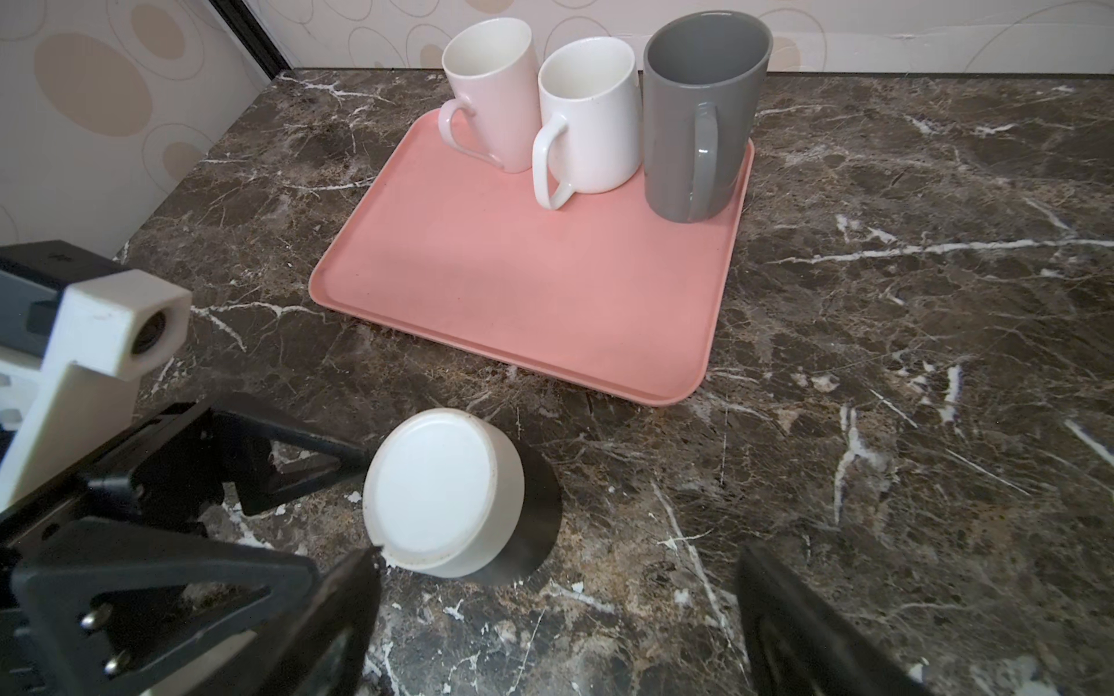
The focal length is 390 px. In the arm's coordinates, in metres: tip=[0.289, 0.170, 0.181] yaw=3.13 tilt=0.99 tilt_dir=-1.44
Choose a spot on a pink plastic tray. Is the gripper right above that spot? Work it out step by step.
Pink plastic tray: pixel (582, 293)
Where the gripper would land: (610, 572)
Gap right in the picture ≈ -0.009 m
Gap up in the picture ≈ 0.193 m
Picture right, in the arm's axes = (cos(yaw), sin(yaw)) = (cos(3.13), sin(3.13)) = (-1.000, 0.012)
Picture up, in the arm's axes = (-sin(yaw), cos(yaw)) = (-0.012, -1.000)
Move = gap right × picture right + gap up × picture up = -0.009 × (-1.000, 0.012) + 0.193 × (-0.012, -1.000) = (0.007, -0.193) m
Goal = tip + move = (0.289, 0.170) + (0.007, -0.193) = (0.296, -0.023) m
Distance to move = √(0.007² + (-0.193)²) = 0.193 m
Lined up (within 0.02 m)? 0.193 ≥ 0.02, so no
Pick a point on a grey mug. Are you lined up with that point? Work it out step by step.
Grey mug: pixel (705, 59)
Where the gripper would land: (610, 572)
Gap right in the picture ≈ 0.099 m
Gap up in the picture ≈ 0.304 m
Picture right, in the arm's axes = (cos(yaw), sin(yaw)) = (cos(3.13), sin(3.13)) = (-1.000, 0.012)
Picture up, in the arm's axes = (-sin(yaw), cos(yaw)) = (-0.012, -1.000)
Move = gap right × picture right + gap up × picture up = 0.099 × (-1.000, 0.012) + 0.304 × (-0.012, -1.000) = (-0.103, -0.303) m
Goal = tip + move = (0.289, 0.170) + (-0.103, -0.303) = (0.186, -0.133) m
Distance to move = √((-0.103)² + (-0.303)²) = 0.320 m
Lined up (within 0.02 m)? 0.320 ≥ 0.02, so no
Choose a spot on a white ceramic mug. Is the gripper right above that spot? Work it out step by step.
White ceramic mug: pixel (589, 136)
Where the gripper would land: (610, 572)
Gap right in the picture ≈ 0.010 m, after correcting for the viewing angle (in raw pixels, the point is left of the landing spot)
Gap up in the picture ≈ 0.293 m
Picture right, in the arm's axes = (cos(yaw), sin(yaw)) = (cos(3.13), sin(3.13)) = (-1.000, 0.012)
Picture up, in the arm's axes = (-sin(yaw), cos(yaw)) = (-0.012, -1.000)
Move = gap right × picture right + gap up × picture up = 0.010 × (-1.000, 0.012) + 0.293 × (-0.012, -1.000) = (-0.014, -0.293) m
Goal = tip + move = (0.289, 0.170) + (-0.014, -0.293) = (0.275, -0.123) m
Distance to move = √((-0.014)² + (-0.293)²) = 0.293 m
Lined up (within 0.02 m)? 0.293 ≥ 0.02, so no
